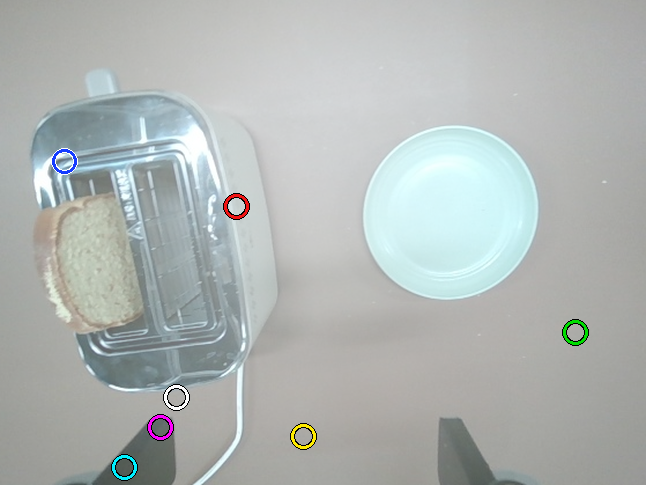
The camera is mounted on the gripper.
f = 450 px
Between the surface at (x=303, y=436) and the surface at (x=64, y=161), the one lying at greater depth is the surface at (x=303, y=436).
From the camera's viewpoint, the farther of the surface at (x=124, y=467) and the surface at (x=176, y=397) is the surface at (x=176, y=397).
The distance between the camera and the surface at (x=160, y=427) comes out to 6 inches.
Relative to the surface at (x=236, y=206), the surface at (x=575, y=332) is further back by 6 inches.
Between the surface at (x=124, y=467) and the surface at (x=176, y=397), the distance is 20 inches.
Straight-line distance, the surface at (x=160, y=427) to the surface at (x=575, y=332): 22 inches.
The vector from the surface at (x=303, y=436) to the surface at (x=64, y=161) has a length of 17 inches.
